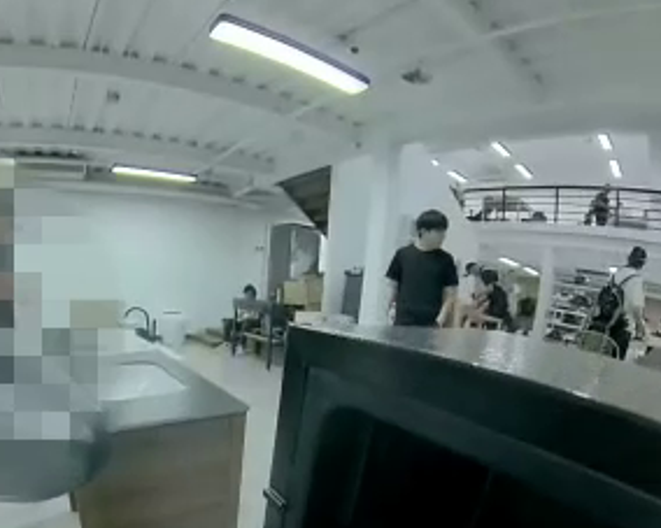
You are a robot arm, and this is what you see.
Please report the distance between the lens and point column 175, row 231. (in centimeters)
527 cm.
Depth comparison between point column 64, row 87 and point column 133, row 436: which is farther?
Point column 64, row 87.
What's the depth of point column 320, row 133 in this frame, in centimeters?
437 cm.
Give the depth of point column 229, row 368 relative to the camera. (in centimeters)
397 cm.
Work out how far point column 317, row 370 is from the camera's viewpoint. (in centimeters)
17 cm.
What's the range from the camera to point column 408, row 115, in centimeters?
390 cm.
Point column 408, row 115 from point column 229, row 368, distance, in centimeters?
344 cm.
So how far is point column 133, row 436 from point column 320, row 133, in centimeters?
420 cm.
